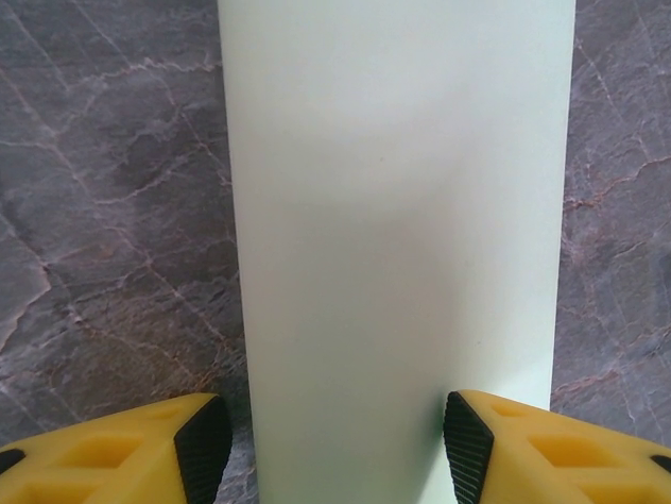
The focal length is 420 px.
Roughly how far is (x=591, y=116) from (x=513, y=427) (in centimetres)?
8.1

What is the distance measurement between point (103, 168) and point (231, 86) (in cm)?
2.8

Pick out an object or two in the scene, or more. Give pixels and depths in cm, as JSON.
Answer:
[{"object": "paper", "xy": [397, 231], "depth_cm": 9.1}]

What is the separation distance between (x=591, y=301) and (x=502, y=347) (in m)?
0.03

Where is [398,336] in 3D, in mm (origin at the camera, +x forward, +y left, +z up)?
(95, -14, -19)

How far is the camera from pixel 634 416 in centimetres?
13.3

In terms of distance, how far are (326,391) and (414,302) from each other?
2.8 cm

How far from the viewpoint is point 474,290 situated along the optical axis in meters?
0.10

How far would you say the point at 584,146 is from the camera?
10.7cm

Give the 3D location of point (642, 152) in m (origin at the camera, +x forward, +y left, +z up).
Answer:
(0.113, -0.083, 0.027)

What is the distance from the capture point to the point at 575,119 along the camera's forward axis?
104 mm

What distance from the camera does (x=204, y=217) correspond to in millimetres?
83

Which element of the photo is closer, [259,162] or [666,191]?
[259,162]

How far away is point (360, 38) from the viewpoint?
82 millimetres

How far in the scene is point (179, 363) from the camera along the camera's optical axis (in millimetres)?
87

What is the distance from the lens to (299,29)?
0.258 feet

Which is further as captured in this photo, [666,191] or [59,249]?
[666,191]
